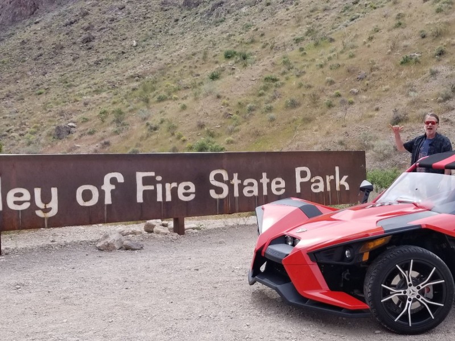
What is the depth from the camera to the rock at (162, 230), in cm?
927.3
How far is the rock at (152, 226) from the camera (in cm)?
950.0
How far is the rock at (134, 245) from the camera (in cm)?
782.2
